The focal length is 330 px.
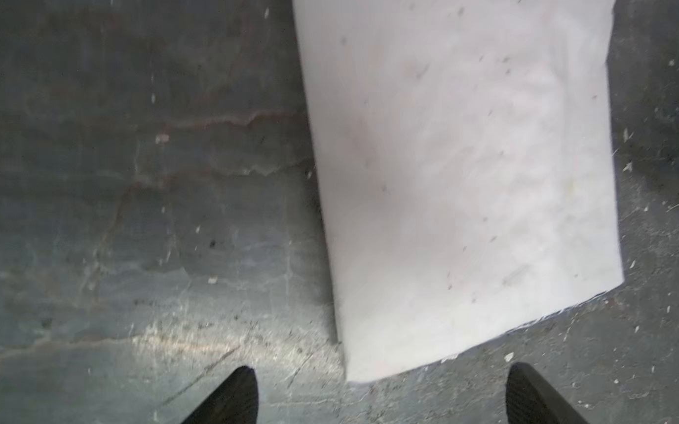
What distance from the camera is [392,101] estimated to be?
139mm

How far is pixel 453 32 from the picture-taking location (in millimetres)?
141

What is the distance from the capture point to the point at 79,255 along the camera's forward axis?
5.55 inches

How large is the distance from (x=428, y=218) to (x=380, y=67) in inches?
2.54

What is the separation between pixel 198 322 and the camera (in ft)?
0.517

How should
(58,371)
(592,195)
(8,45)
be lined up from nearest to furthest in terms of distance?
(8,45), (58,371), (592,195)

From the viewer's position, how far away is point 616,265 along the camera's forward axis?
0.659 ft

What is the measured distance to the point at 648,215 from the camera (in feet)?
0.825

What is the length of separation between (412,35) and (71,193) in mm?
144

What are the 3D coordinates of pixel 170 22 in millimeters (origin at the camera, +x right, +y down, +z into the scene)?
(-64, -69, 136)

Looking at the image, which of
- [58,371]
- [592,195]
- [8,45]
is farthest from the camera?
[592,195]

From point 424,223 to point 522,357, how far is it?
6.11 inches

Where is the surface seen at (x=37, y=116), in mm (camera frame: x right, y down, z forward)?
(-104, -32, 131)

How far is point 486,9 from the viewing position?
5.67 inches

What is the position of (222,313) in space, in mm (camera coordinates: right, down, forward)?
(-52, 42, 160)

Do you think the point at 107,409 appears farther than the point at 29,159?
Yes

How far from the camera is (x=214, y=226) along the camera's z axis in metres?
0.153

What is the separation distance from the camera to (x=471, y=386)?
0.215 meters

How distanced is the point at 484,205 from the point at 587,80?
106 mm

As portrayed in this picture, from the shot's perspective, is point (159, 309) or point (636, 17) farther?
point (636, 17)

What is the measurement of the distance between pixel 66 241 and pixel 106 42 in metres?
0.071

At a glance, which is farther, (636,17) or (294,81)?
(636,17)

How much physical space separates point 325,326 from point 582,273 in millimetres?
156
